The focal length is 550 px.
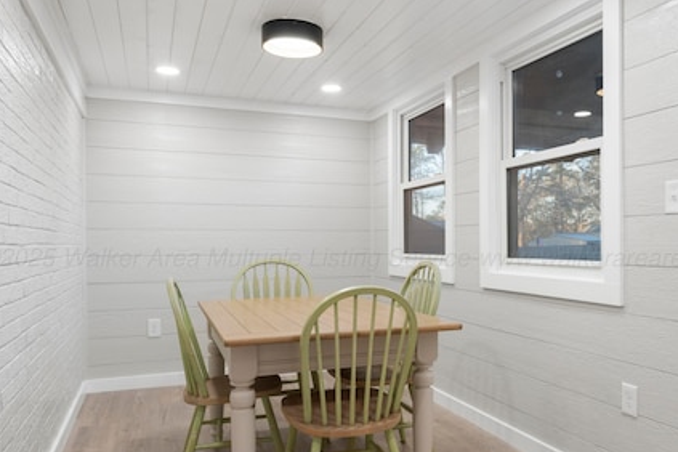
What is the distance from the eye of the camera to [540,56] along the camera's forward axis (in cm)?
280

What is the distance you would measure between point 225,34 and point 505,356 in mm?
2316

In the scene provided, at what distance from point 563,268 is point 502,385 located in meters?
0.76

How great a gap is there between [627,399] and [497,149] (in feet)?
4.97

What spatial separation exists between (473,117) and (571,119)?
28.3 inches

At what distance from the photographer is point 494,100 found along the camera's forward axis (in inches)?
119

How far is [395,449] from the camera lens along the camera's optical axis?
2007 mm

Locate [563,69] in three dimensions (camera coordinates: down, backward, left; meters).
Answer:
(-0.77, -2.67, -1.12)

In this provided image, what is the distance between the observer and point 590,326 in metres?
2.27

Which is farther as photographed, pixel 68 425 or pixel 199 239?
pixel 199 239

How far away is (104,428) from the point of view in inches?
129

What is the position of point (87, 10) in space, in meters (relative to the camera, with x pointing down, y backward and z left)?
(-1.03, -2.83, 1.20)

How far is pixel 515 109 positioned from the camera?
2.99m

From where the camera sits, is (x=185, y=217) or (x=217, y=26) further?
(x=185, y=217)

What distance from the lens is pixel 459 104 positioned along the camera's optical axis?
336 cm

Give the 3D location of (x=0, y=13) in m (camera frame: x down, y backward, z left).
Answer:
(-0.69, -1.96, 1.10)

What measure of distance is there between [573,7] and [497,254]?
1.29m

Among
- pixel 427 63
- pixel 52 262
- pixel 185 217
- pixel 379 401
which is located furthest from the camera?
pixel 185 217

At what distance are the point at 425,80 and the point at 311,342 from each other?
7.59 feet

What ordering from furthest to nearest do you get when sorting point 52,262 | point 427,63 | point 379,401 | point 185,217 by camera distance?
point 185,217, point 427,63, point 52,262, point 379,401

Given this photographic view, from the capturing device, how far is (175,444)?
2.99 metres

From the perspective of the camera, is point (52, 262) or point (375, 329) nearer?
point (375, 329)

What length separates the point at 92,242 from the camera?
4.17m
